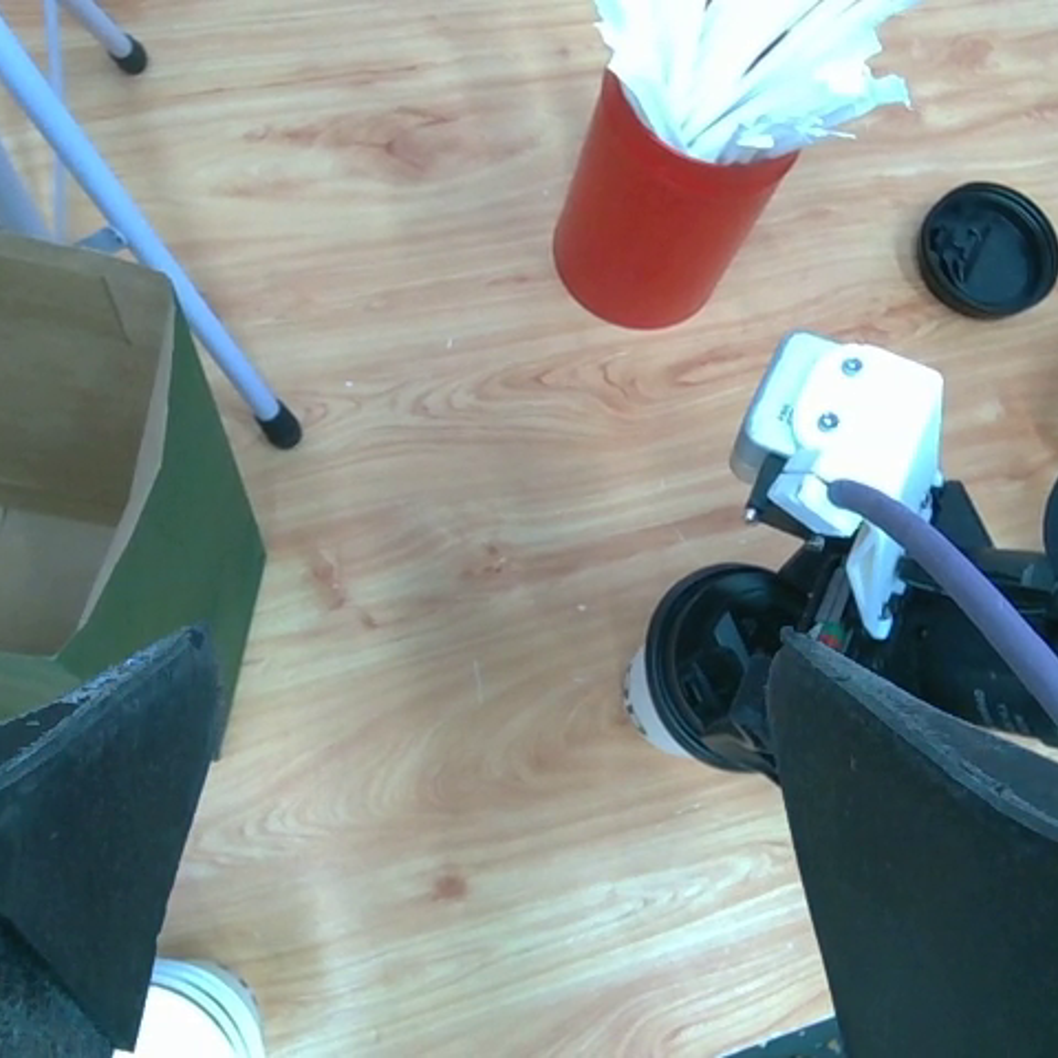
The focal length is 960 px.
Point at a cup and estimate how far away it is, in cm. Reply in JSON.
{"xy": [657, 221], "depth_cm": 48.5}
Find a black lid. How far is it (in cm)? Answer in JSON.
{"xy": [988, 232], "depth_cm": 62.6}
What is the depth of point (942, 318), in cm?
61.7
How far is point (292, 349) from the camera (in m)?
0.551
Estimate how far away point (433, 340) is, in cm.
56.5
